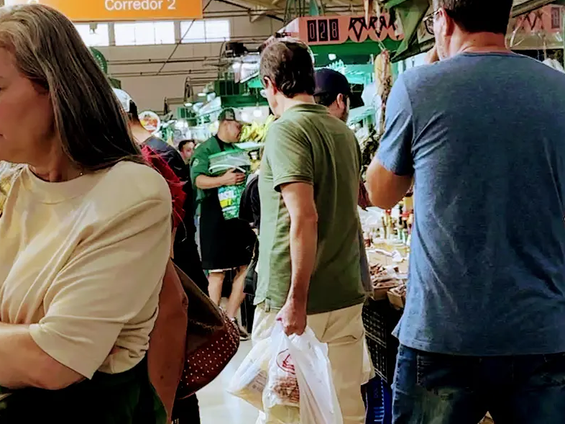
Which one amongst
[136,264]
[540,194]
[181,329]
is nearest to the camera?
[136,264]

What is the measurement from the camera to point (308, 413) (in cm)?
284

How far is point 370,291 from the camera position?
3287 mm

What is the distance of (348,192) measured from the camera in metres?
3.04

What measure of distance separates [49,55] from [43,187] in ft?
0.73

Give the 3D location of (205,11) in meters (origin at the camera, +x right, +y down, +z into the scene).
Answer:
(-2.11, -5.46, 22.51)

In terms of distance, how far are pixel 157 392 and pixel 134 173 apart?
0.42 m

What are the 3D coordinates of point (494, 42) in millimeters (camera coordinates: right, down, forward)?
(508, -405, 2013)

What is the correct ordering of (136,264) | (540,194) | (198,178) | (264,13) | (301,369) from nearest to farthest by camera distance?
(136,264) → (540,194) → (301,369) → (198,178) → (264,13)

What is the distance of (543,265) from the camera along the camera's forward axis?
1912 millimetres

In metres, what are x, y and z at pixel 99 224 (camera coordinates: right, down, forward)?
(-0.29, 0.02, 1.31)

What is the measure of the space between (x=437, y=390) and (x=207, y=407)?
3391 mm

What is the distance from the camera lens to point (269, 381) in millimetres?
2914

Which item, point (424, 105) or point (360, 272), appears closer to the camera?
point (424, 105)

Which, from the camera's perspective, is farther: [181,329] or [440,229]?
[440,229]

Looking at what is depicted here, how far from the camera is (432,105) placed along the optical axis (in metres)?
1.94

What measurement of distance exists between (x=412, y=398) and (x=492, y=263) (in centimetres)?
38

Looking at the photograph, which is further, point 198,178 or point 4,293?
point 198,178

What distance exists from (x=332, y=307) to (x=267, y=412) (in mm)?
455

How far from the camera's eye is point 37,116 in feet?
4.46

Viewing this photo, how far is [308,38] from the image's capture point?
6532 millimetres

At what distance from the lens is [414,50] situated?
5365mm

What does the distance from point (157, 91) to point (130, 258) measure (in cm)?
2576
